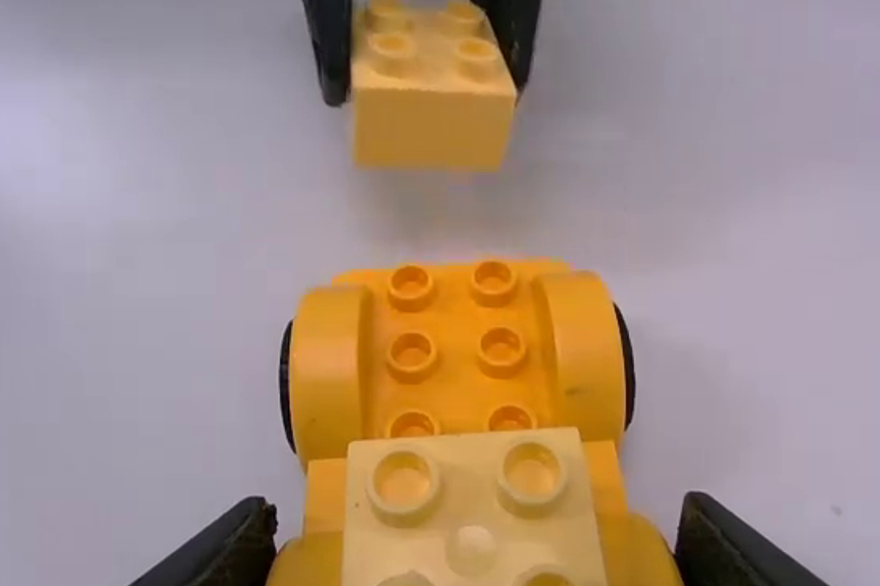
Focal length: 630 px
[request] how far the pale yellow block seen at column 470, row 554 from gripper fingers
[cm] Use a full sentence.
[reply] The distance separating the pale yellow block seen at column 470, row 554 from the fingertips is 1.9 centimetres.
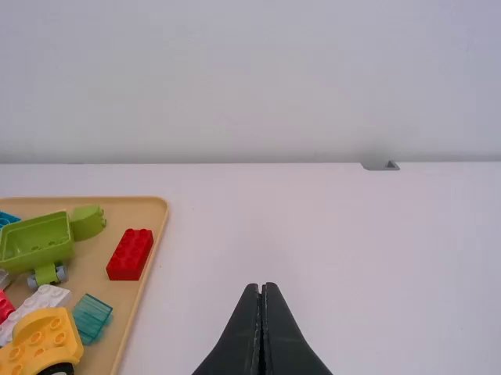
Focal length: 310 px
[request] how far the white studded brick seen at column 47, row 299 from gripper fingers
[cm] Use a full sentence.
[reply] The distance separating the white studded brick seen at column 47, row 299 from the fingertips is 29.8 centimetres.
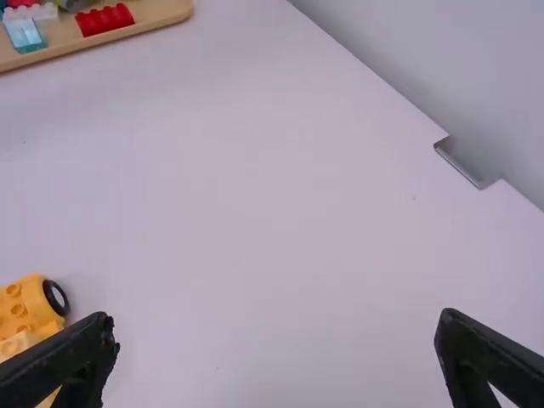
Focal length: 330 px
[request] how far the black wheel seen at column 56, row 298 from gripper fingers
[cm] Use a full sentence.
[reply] The distance separating the black wheel seen at column 56, row 298 from the fingertips is 20.6 centimetres.
